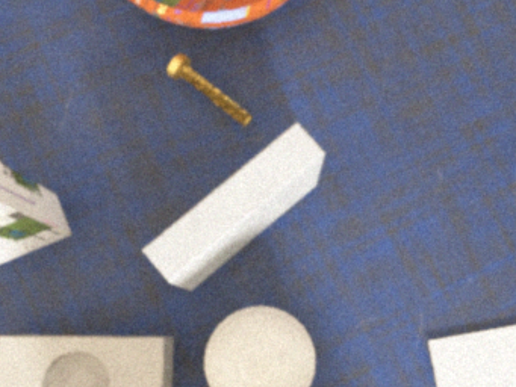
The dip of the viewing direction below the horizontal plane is 78 deg.
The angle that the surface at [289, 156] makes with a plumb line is 90 deg.
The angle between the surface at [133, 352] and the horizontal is 0 deg.
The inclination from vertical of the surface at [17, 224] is 0 deg.
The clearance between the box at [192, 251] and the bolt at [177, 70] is 2.4 centimeters.
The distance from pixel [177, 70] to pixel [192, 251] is 9.7 centimeters.
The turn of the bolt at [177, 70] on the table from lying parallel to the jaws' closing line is 40 deg.
